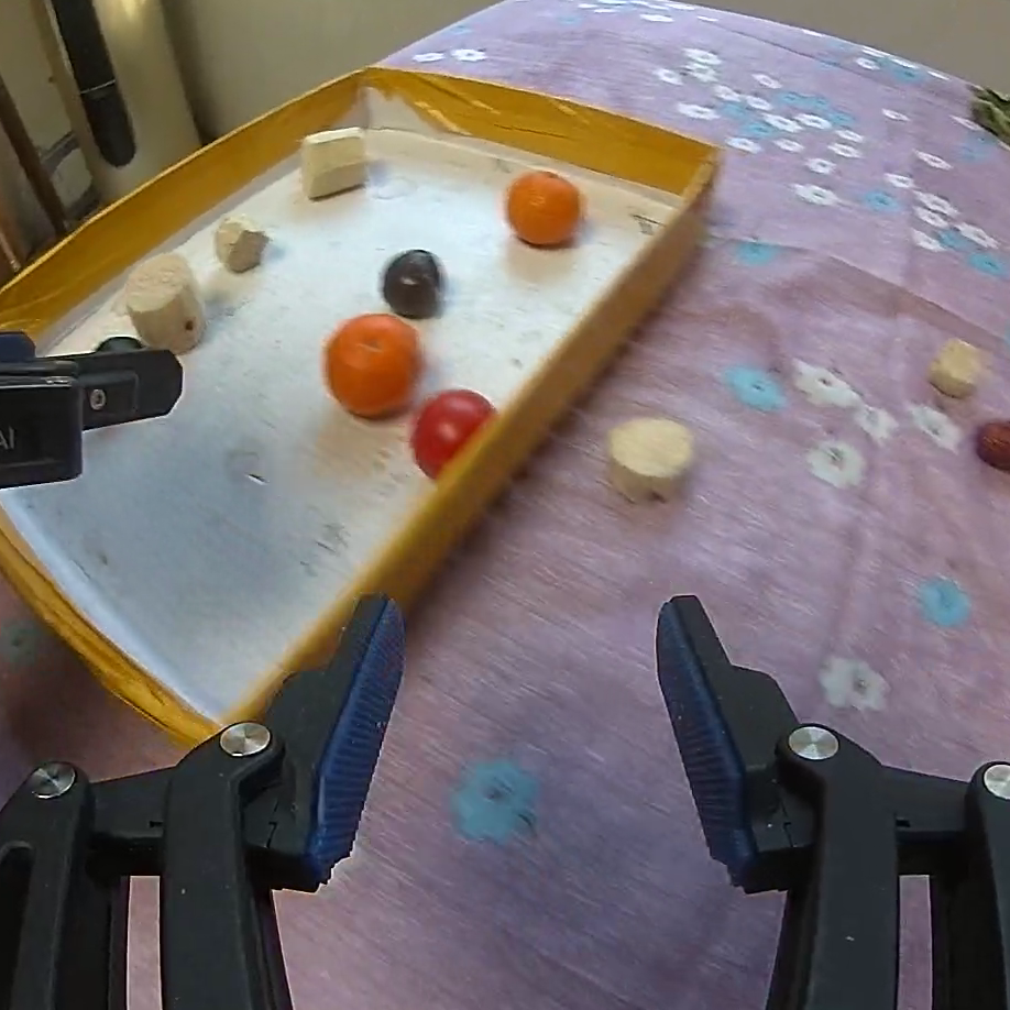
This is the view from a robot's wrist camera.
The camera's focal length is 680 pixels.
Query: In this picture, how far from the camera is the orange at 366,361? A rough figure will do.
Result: 220 millimeters
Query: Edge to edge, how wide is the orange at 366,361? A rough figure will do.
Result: 33 millimeters
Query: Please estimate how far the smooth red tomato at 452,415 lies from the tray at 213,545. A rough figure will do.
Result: 90 millimeters
